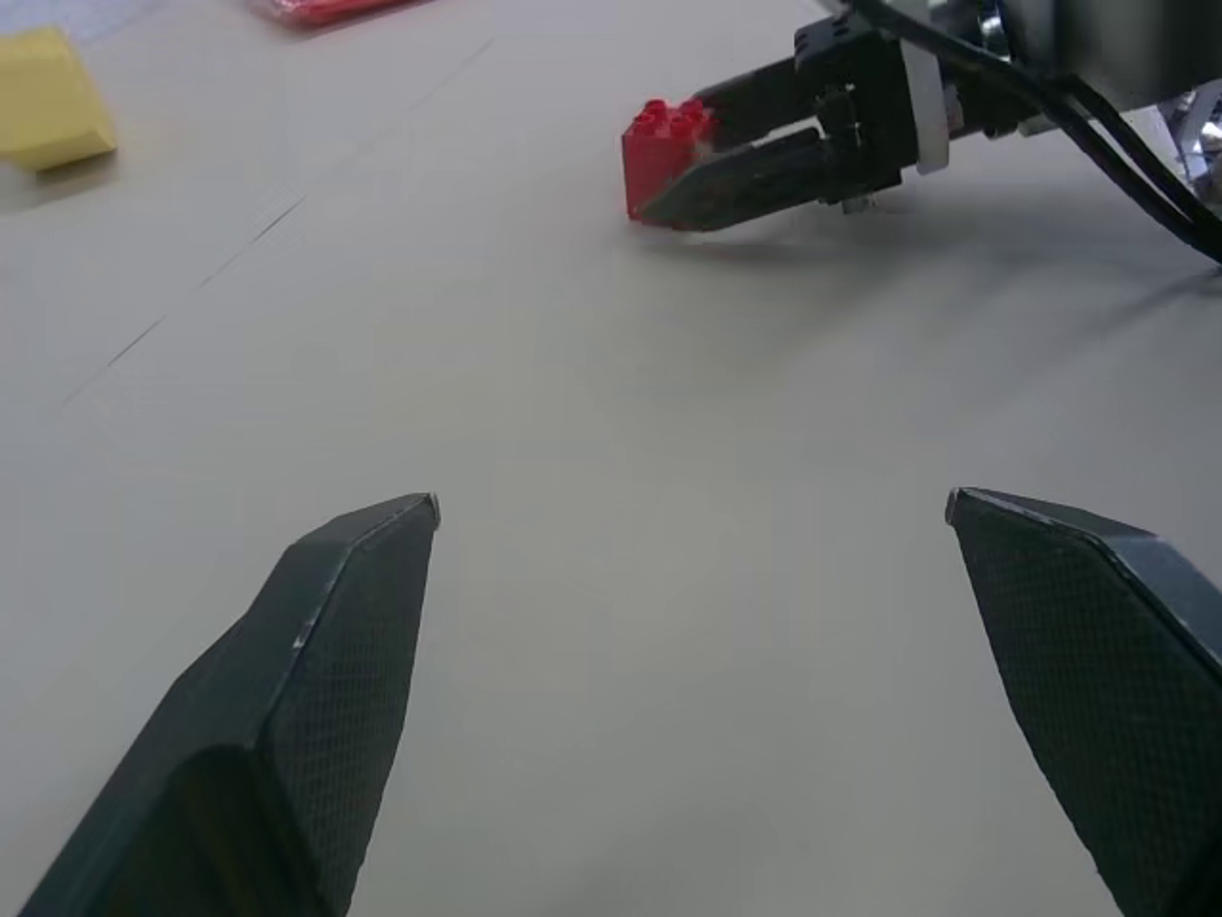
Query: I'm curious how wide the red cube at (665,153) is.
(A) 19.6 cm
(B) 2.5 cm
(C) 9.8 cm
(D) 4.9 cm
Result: (B)
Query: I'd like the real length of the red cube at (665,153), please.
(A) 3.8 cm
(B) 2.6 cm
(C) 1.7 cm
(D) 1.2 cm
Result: (A)
